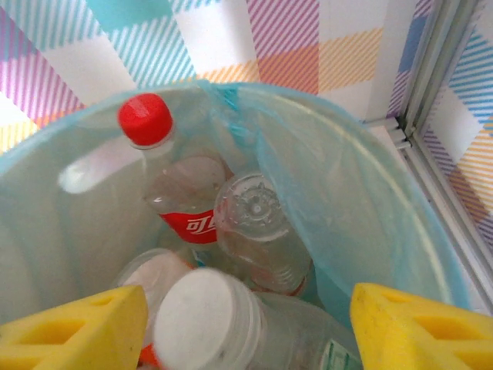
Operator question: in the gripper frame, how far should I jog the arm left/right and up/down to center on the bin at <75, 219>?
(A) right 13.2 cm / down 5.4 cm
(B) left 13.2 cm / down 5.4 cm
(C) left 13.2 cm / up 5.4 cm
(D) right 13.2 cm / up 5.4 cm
B

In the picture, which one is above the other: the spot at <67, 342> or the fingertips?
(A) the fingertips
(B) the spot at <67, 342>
A

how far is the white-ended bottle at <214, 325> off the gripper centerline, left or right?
left 1.2 cm

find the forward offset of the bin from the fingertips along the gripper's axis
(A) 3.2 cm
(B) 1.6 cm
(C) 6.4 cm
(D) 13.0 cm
D

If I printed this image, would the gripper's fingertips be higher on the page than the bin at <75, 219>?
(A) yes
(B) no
B

